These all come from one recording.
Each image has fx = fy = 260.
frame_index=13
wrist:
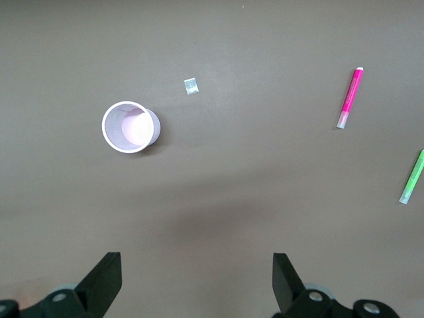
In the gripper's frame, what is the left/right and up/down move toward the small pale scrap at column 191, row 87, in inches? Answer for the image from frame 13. Lining the jaws up with the small pale scrap at column 191, row 87 requires a translation of 1.5 inches to the left and 7.3 inches up.
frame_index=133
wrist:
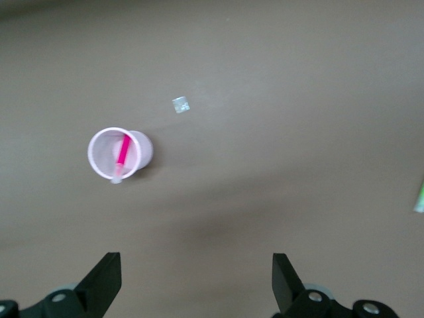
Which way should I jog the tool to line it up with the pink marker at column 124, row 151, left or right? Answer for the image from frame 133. The lateral correction needed for the pink marker at column 124, row 151 is to the left.
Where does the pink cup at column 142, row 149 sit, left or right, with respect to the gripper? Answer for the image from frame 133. Relative to my fingers, the pink cup at column 142, row 149 is on my left.
